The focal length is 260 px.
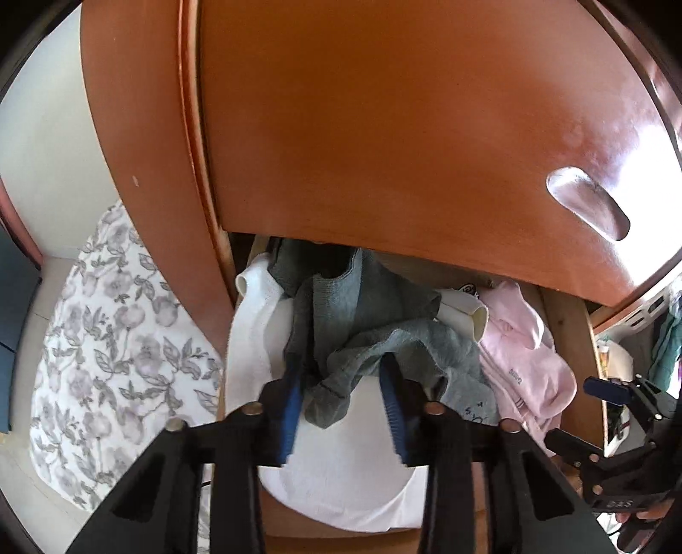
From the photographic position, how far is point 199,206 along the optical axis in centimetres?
9.3

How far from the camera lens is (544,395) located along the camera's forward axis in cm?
18.1

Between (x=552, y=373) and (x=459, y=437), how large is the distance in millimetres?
224

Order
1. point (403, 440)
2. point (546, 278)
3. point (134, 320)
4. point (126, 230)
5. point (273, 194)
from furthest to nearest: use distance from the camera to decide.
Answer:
point (126, 230), point (134, 320), point (546, 278), point (273, 194), point (403, 440)

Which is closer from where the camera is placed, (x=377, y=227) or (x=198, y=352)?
(x=377, y=227)

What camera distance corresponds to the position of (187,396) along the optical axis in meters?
0.30

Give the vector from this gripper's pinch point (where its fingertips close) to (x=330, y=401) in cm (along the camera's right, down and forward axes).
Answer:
(-0.4, 1.3, -2.2)

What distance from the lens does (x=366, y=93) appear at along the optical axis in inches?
2.42

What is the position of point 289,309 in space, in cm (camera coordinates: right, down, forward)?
(-2.7, 0.9, 13.8)

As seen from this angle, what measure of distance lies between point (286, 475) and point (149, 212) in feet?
0.46

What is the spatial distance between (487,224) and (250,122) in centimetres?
10.7

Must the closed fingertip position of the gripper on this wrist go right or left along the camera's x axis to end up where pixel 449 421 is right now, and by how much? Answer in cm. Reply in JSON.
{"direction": "right", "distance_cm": 3.4}

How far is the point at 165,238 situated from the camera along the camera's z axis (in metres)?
0.11

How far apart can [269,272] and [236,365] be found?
0.167 ft

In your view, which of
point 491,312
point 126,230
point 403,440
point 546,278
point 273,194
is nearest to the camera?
point 403,440

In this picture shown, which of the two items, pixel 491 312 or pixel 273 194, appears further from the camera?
pixel 491 312

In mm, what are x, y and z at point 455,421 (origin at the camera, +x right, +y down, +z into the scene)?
(36, 40, 69)

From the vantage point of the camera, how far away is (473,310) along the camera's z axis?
160 mm

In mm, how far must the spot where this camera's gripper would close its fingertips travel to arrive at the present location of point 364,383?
46

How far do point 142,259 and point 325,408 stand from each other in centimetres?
46.4

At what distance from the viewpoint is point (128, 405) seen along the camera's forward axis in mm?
264

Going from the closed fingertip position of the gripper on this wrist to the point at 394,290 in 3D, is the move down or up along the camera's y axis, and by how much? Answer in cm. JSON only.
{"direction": "up", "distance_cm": 3.6}

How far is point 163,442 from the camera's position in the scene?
5.7cm

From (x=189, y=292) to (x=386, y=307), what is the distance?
0.13 metres

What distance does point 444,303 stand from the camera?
179mm

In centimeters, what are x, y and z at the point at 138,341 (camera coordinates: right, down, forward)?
(-31.5, 7.7, 31.5)

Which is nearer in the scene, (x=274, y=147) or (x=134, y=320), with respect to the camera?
(x=274, y=147)
